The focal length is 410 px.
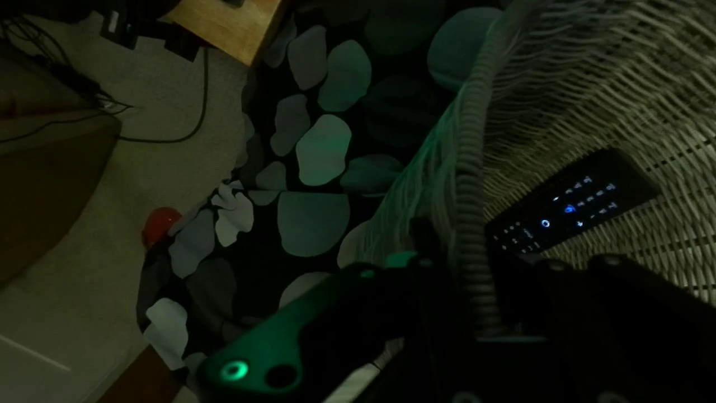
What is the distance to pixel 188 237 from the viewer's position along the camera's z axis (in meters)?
0.651

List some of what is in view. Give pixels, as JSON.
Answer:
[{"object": "black remote", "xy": [570, 202]}]

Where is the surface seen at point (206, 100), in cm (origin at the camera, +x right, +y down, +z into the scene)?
(-45.6, -30.3, 121.0)

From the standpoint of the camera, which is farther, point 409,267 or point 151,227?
point 151,227

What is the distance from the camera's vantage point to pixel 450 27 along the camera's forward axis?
397mm

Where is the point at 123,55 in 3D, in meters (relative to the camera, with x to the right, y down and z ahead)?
(-0.687, -0.428, 1.188)

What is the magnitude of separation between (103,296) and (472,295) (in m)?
1.670

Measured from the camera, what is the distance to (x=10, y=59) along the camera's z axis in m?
1.070

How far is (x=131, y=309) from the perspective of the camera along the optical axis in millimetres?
1465

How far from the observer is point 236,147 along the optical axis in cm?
124.4

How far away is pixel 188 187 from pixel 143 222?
212 millimetres

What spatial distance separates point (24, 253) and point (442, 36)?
1405mm

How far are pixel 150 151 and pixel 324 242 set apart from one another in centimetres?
104.0

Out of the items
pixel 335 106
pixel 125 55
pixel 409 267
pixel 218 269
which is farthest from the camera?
pixel 125 55

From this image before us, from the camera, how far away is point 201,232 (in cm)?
63.2

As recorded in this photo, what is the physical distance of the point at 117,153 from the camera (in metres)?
1.286

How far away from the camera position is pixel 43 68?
1152 millimetres

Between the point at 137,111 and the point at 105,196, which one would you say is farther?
the point at 105,196
